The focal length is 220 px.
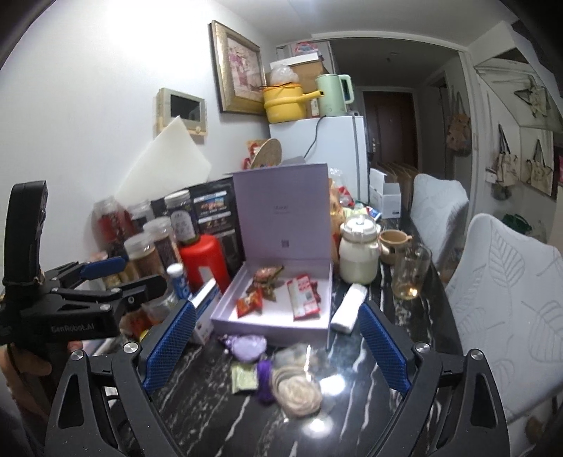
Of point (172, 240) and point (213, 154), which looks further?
point (213, 154)

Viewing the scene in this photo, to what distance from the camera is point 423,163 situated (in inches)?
115.79

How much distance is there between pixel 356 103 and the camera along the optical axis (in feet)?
10.08

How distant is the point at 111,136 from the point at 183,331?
0.57m

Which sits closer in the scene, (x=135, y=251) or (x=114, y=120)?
(x=135, y=251)

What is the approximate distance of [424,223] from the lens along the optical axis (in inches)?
27.77

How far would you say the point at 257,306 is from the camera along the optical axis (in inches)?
17.81

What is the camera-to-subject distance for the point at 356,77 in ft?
8.03

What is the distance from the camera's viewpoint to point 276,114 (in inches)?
39.58

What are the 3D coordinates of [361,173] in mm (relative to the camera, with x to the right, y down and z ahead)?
(439, -346, 1030)

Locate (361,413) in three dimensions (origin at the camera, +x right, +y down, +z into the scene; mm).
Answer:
(123, 252, 221)

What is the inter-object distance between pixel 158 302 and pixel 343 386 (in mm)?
358

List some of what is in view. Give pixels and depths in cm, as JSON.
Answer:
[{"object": "purple pouch", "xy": [248, 346], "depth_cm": 33.6}, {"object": "bench", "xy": [210, 397], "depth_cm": 27.6}]

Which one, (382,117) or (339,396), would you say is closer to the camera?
(339,396)

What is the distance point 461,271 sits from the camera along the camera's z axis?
1.229ft

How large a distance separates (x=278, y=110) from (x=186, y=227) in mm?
869

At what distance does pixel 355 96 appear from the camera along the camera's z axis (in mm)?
2998

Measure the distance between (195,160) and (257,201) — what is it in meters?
0.34
